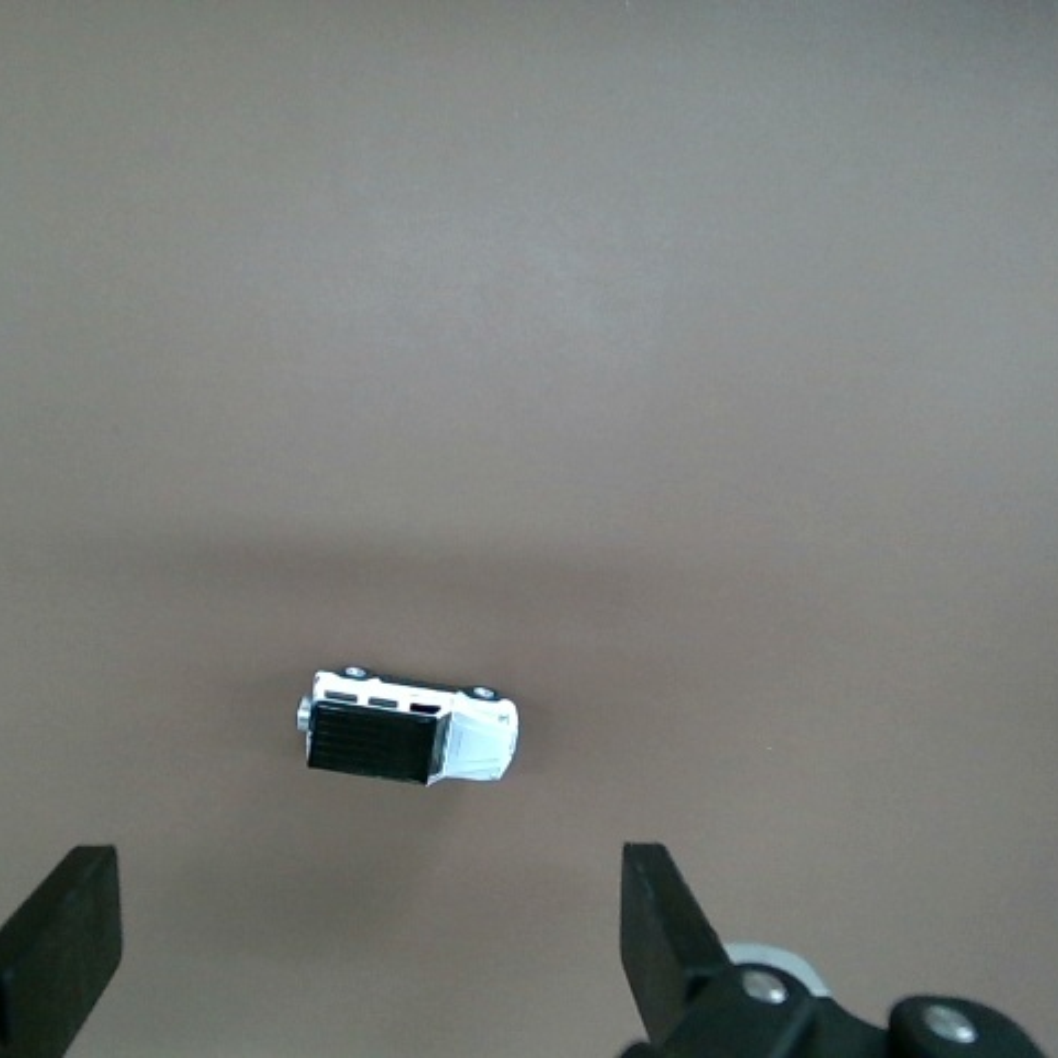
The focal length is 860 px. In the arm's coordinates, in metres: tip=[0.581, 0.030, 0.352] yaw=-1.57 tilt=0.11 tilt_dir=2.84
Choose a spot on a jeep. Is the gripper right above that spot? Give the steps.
Jeep: pixel (413, 737)
Where the gripper would land: (427, 528)
Gap right in the picture ≈ -0.008 m
Gap up in the picture ≈ -0.112 m
Picture right, in the arm's axes = (cos(yaw), sin(yaw)) = (cos(-1.57), sin(-1.57)) = (0.001, -1.000)
Picture up, in the arm's axes = (-sin(yaw), cos(yaw)) = (1.000, 0.001)
Move = gap right × picture right + gap up × picture up = -0.008 × (0.001, -1.000) + (-0.112) × (1.000, 0.001) = (-0.112, 0.008) m
Goal = tip + move = (0.581, 0.030) + (-0.112, 0.008) = (0.469, 0.038) m
Distance to move = √((-0.112)² + 0.008²) = 0.112 m
Lined up (within 0.02 m)? 0.112 ≥ 0.02, so no
